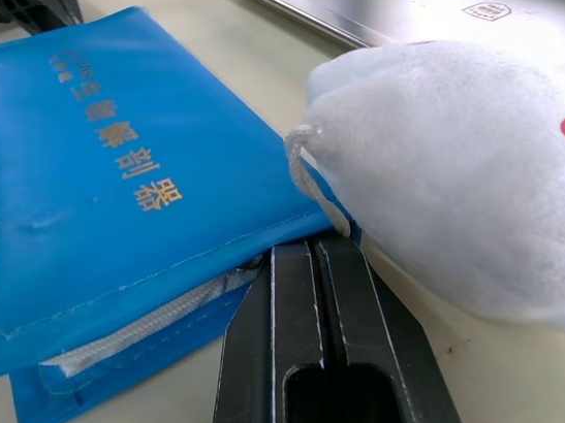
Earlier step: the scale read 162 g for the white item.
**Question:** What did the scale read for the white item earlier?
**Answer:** 162 g

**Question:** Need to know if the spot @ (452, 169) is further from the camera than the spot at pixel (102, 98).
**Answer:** Nope

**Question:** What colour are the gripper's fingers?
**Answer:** Black

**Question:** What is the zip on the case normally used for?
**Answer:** Opening and closing the case

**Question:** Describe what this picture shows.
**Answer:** A black gripper is at the edge of a blue zip-up case with gold Chinese characters, next to a soft white pouch-like item with a cord, on a pale surface.

